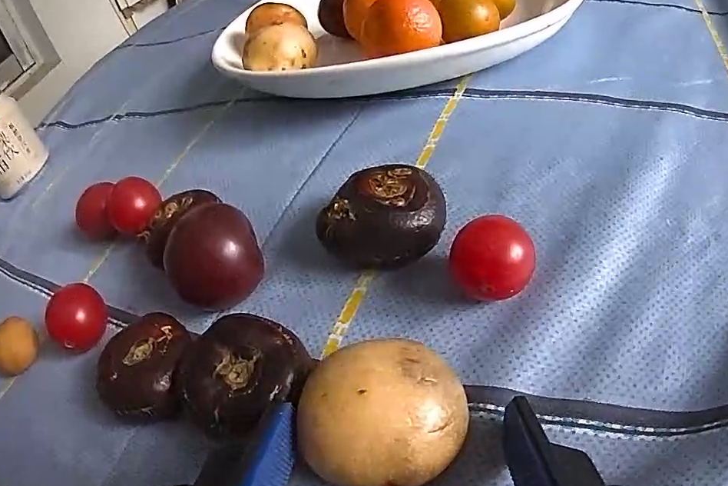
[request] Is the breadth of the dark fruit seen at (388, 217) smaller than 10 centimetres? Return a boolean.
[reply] True
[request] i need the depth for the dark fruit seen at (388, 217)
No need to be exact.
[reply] Around 0.16 metres.
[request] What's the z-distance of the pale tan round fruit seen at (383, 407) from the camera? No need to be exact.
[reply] It's 0.11 metres away.
